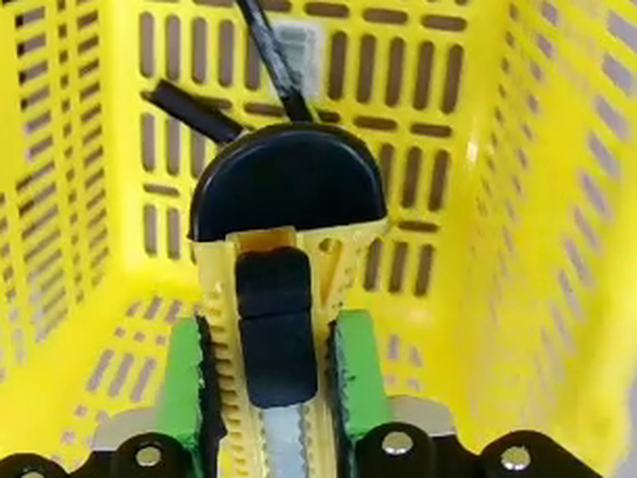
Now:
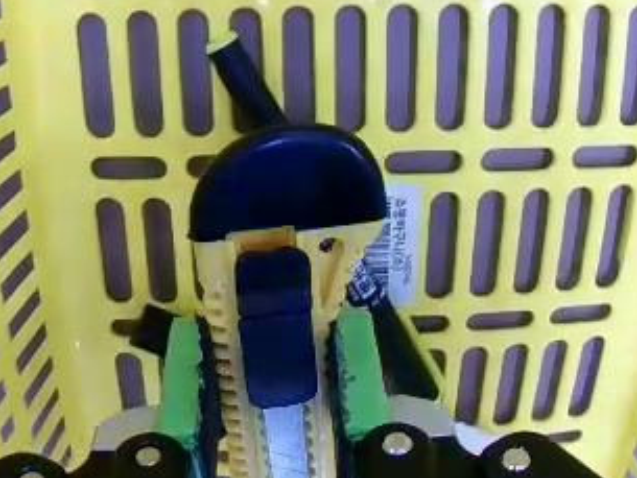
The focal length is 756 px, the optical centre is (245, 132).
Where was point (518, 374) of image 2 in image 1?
[388, 166]
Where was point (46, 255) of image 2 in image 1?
[105, 40]
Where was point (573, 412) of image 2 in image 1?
[428, 206]
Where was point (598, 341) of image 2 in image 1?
[444, 153]
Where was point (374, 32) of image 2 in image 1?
out of view
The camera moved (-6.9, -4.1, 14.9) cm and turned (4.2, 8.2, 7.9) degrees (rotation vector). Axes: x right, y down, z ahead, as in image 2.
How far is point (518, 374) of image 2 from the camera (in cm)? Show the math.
In image 1: (388, 166)
Lens distortion: too large to triangulate
Estimated depth ≈ 23.0 cm
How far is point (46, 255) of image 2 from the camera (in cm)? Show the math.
In image 1: (105, 40)
Lens distortion: small
Without the rotation = (105, 40) rotated by (-4.2, -8.2, -7.9) degrees = (-17, 122)
Parallax in y = 122 - 255 = -133 px
Pixels from centre = 122 - 132 = -10 px
Depth = (focal length × move down - pixels from centre × move ahead) / parallax = (756 × (-4.1) - (-10) × 14.9) / (-133) = (-3099.6 - (-149)) / (-133) = -2950.6 / (-133) = 22.2 cm
